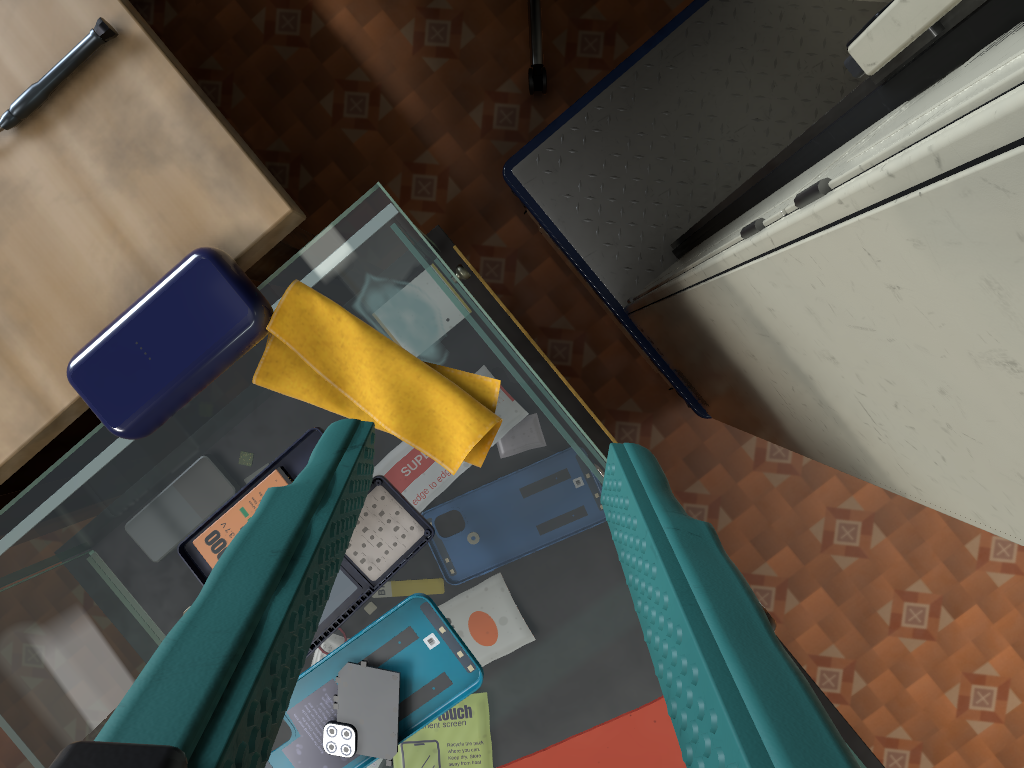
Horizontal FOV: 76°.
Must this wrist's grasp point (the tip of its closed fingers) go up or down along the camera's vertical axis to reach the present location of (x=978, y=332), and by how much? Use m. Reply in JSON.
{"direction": "up", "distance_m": 0.042}

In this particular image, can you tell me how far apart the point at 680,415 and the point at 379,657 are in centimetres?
102.6

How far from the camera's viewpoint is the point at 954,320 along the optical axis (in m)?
0.29

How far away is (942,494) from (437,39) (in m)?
1.25

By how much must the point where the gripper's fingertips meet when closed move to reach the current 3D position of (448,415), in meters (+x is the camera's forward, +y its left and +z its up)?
(0.224, 0.033, 0.001)

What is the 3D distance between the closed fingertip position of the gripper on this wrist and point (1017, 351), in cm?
23.2

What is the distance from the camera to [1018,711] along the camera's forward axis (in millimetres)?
1333

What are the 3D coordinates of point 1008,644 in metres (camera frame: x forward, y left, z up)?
(1.328, -1.008, -0.529)

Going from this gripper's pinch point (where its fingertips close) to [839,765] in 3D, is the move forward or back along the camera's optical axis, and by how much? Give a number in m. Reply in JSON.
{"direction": "back", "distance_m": 0.090}

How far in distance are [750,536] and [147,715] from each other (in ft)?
4.61

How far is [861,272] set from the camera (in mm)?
326

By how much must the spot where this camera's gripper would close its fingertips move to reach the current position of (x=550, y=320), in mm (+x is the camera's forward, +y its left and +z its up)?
(1175, -85, 150)

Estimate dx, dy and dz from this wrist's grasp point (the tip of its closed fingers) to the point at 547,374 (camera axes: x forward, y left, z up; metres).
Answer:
(0.403, -0.036, 0.028)

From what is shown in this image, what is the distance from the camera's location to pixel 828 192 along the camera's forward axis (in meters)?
0.33

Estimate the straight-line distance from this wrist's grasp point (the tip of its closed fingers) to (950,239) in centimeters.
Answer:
20.6

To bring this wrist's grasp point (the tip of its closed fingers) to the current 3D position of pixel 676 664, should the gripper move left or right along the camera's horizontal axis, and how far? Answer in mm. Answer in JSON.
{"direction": "right", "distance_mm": 31}

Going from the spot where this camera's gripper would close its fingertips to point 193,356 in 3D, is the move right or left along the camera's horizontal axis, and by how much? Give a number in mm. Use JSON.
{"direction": "left", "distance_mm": 181}

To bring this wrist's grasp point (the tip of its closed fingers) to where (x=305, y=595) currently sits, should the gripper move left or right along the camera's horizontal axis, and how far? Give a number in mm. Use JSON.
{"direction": "left", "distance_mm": 27}

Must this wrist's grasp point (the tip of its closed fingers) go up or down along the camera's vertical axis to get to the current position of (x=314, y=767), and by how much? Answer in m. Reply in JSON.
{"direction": "down", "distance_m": 0.226}

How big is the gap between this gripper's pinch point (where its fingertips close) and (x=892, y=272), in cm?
23.6
